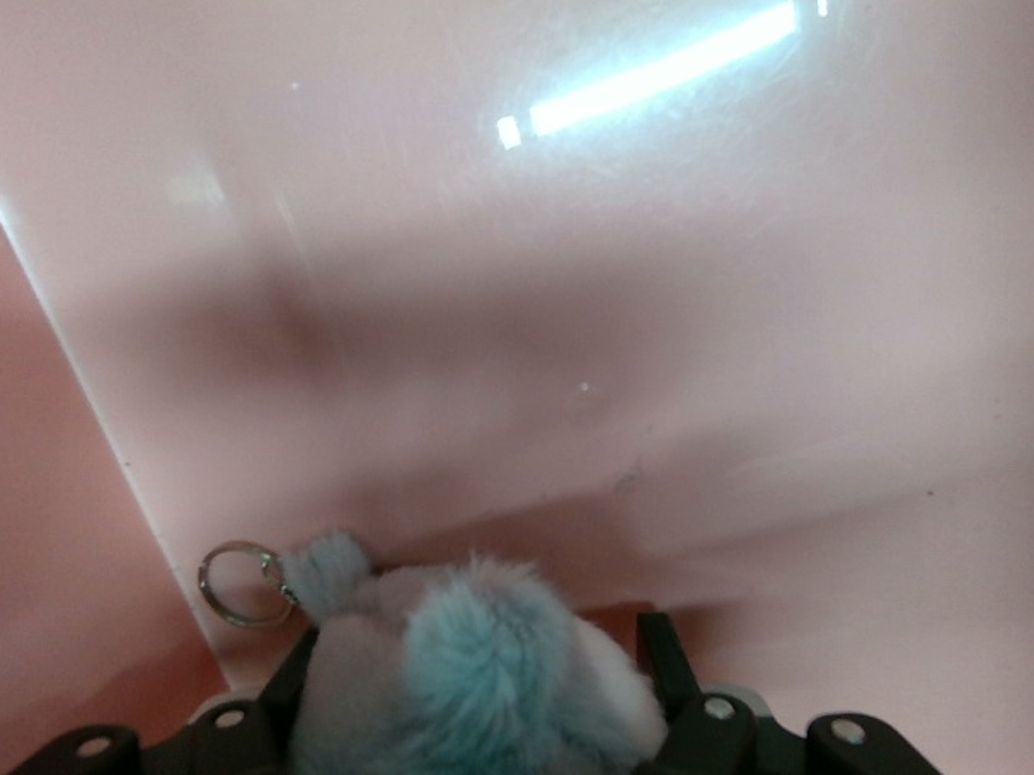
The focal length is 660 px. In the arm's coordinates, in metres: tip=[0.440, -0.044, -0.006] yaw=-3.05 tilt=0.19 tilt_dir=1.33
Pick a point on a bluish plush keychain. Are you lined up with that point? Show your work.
Bluish plush keychain: at (472, 678)
Where the gripper would land: (491, 639)
Gap right in the image ~ 0.002 m
Gap up in the image ~ 0.023 m (as if seen from straight overhead; perspective puts the point's pixel below the landing spot)
Image right, in the arm's axes = (cos(yaw), sin(yaw)) = (cos(-3.05), sin(-3.05)) = (-0.996, -0.091)
Image up, in the arm's axes = (-sin(yaw), cos(yaw)) = (0.091, -0.996)
Move = gap right * image right + gap up * image up = 0.002 * (-0.996, -0.091) + 0.023 * (0.091, -0.996) = (0.000, -0.023) m
New position = tip + move = (0.440, -0.044) + (0.000, -0.023) = (0.440, -0.067) m
Distance to move = sqrt(0.000**2 + (-0.023)**2) = 0.023 m
Lined up (within 0.02 m)? 0.023 >= 0.02, so no
